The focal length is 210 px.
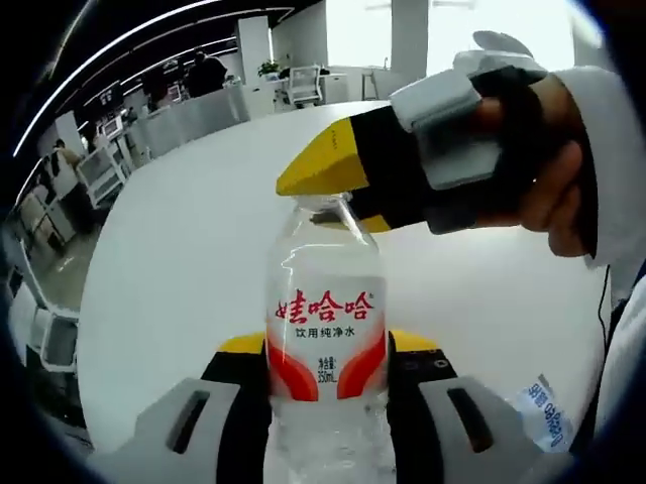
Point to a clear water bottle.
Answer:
(326,332)

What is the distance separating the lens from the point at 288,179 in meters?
0.092

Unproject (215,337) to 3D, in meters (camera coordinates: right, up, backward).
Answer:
(-0.111, -0.096, -0.172)

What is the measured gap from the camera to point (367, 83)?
2.393m

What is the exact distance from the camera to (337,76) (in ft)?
8.044

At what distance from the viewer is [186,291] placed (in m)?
0.205

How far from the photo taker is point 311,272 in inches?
3.46

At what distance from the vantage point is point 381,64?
7.597 feet

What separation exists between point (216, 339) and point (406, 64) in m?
3.203

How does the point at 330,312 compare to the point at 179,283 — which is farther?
the point at 179,283

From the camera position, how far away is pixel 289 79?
7.436 feet

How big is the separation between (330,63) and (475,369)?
179.47 inches

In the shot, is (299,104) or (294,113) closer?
(294,113)

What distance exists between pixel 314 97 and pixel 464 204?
126.90 inches

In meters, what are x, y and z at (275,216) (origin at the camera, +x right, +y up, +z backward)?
(-0.075, 0.032, -0.287)

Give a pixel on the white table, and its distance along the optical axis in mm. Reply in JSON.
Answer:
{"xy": [182, 252], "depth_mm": 245}

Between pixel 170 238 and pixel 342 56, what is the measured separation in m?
4.147

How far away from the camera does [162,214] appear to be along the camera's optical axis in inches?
12.17

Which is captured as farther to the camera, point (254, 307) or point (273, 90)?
point (273, 90)
